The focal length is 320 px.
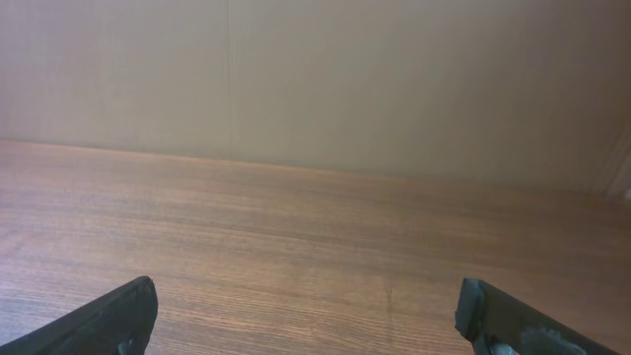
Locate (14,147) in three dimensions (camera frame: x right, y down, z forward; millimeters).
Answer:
(-621, -61, 660)

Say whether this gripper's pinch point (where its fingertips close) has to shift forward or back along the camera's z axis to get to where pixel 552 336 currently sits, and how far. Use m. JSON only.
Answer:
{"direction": "back", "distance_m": 0.033}

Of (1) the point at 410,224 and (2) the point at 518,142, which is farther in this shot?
(2) the point at 518,142

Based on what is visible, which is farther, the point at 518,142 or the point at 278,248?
the point at 518,142

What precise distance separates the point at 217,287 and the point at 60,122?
1.942ft

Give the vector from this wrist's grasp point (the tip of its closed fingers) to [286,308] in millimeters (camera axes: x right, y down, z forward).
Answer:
(-26, 98, 229)

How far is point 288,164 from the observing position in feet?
2.18

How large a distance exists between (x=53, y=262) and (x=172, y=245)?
0.13 meters

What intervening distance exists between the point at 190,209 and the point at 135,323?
42.3 centimetres

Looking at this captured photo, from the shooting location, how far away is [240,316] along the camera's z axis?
312mm

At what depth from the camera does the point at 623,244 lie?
461mm

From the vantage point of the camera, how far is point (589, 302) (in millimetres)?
354

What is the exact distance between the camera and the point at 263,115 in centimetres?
62.7

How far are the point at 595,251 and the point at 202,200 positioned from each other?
1.887 feet

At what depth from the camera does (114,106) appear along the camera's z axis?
0.65 m

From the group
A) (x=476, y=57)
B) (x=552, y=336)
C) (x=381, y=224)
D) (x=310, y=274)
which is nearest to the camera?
(x=552, y=336)

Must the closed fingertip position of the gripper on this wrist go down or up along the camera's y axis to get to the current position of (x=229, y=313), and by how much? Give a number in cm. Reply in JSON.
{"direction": "down", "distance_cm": 10.0}

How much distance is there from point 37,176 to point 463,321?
69.8 centimetres

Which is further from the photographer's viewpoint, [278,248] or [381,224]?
[381,224]

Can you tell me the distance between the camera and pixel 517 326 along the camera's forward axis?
0.07m

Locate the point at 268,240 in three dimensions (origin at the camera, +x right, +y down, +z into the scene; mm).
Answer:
(-58, 84, 425)

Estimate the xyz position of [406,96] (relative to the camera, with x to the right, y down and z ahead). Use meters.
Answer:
(0.173, -0.148, 0.584)

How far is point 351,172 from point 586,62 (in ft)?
1.43

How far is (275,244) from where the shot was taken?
41.9 cm

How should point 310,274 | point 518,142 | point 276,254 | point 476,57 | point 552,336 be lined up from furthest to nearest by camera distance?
point 518,142
point 476,57
point 276,254
point 310,274
point 552,336

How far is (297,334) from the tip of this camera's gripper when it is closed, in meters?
0.23

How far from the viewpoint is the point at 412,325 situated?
12.30 inches
